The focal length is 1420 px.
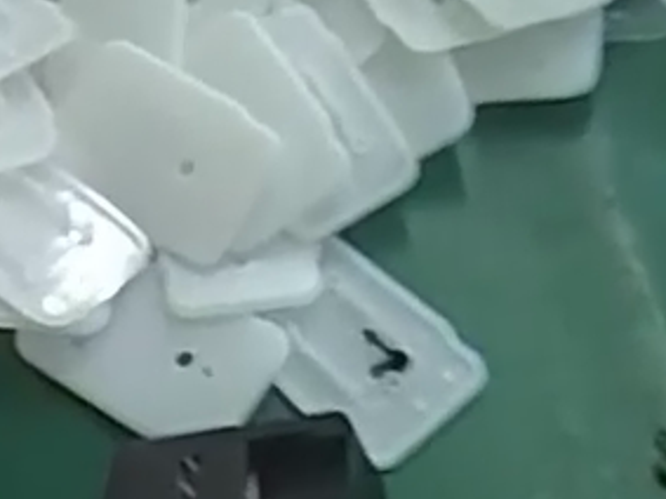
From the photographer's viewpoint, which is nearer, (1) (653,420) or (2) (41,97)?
(1) (653,420)

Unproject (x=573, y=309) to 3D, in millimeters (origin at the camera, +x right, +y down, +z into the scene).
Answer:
(65, 16, 386)

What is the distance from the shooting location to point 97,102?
1.334ft

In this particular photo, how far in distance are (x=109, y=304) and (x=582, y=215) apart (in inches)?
5.33

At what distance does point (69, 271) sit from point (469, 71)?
12.9 cm

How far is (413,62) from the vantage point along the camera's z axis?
417mm

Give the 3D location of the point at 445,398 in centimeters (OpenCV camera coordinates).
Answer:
(2.9, 3.9, 37.4)

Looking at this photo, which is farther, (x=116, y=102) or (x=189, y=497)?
(x=116, y=102)

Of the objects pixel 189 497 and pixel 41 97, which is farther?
pixel 41 97

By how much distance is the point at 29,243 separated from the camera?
38.9cm

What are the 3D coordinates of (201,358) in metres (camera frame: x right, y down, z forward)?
(-0.035, 0.029, 0.381)

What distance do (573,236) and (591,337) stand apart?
3.4cm

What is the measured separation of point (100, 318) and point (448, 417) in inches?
3.78

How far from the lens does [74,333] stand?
1.248 ft

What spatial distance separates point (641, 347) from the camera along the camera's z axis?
0.38 meters

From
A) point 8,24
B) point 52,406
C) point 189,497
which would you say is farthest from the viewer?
point 8,24

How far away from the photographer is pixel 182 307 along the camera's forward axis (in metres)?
0.39

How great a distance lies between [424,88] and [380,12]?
0.102 ft

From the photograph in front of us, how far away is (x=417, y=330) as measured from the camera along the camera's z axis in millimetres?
385

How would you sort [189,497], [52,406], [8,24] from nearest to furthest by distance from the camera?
[189,497] < [52,406] < [8,24]

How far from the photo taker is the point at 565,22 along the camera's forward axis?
1.347 ft

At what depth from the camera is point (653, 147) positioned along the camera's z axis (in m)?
0.41

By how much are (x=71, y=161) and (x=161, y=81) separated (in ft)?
0.11
